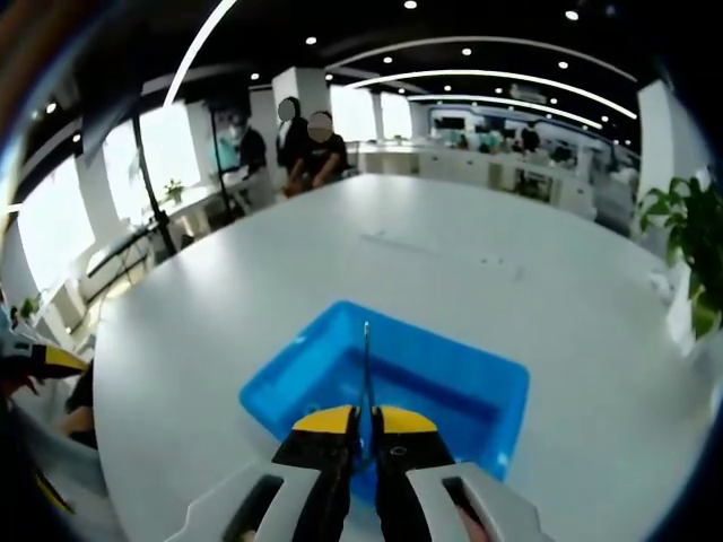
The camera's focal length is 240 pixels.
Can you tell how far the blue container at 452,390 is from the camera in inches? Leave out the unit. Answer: 6.9
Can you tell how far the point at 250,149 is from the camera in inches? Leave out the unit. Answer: 65.5
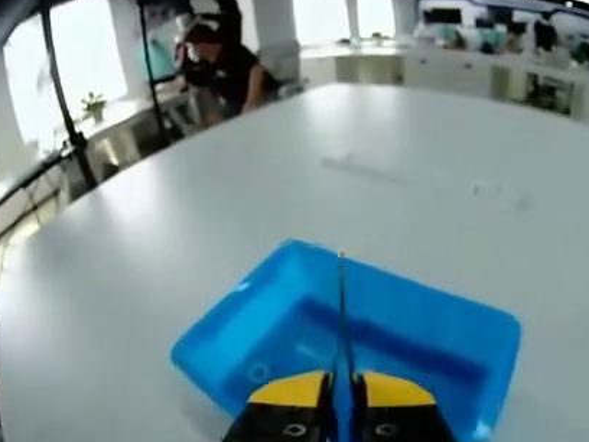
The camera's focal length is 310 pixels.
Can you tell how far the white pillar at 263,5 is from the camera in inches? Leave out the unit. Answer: 118.4
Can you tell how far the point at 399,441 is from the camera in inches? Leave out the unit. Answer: 2.2
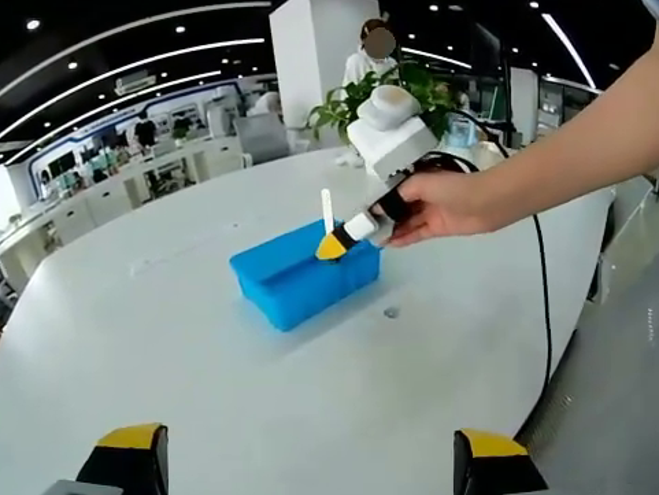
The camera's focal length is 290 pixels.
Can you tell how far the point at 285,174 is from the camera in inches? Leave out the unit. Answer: 36.6
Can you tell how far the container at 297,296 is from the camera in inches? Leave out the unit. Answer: 11.8
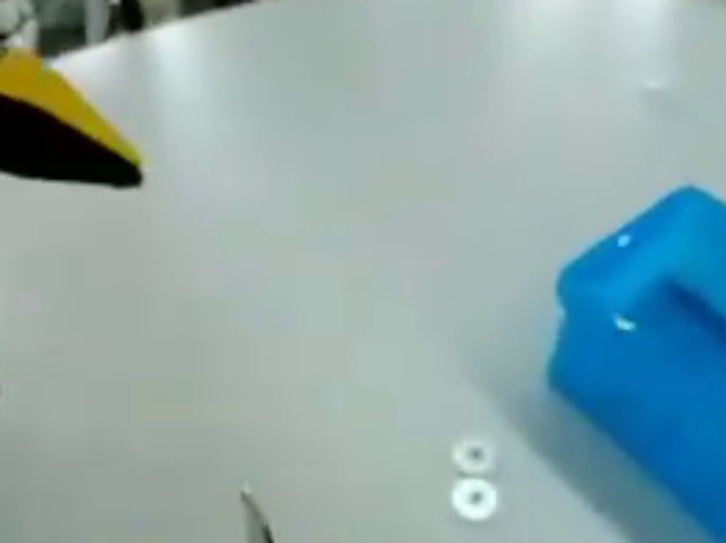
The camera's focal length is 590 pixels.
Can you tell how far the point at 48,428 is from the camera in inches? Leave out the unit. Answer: 8.6
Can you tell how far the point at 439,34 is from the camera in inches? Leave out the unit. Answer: 22.7
